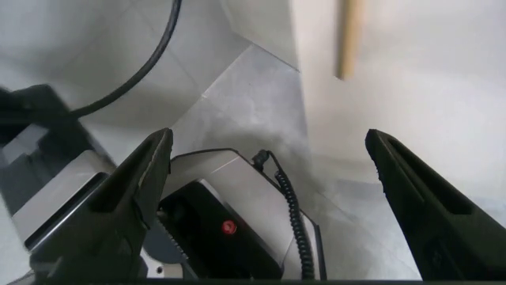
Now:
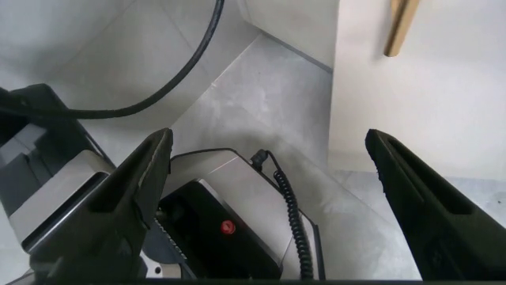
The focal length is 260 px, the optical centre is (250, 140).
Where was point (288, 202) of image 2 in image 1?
[290, 202]
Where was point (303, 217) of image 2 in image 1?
[304, 217]
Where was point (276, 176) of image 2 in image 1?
[277, 176]
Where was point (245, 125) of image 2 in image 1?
[247, 124]
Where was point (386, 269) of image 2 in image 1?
[388, 271]
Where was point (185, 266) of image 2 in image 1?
[187, 266]
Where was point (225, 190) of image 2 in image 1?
[226, 190]
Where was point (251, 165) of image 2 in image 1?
[253, 165]
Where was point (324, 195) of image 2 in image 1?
[326, 195]
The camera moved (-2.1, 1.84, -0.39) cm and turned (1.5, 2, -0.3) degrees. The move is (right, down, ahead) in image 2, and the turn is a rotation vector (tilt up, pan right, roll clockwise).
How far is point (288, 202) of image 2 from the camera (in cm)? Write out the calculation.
In image 1: (290, 202)
Lens distortion: small
Without the rotation = (290, 202) rotated by (-1.5, -2, 0.3) degrees = (281, 209)
Disparity in x = 281 − 288 = -7 px, too small to triangulate
Estimated depth ≈ 67.3 cm
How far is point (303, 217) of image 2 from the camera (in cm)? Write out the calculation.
In image 1: (304, 217)
Lens distortion: small
Without the rotation = (304, 217) rotated by (-1.5, -2, 0.3) degrees = (295, 224)
Disparity in x = 295 − 303 = -8 px, too small to triangulate
Estimated depth ≈ 65.6 cm
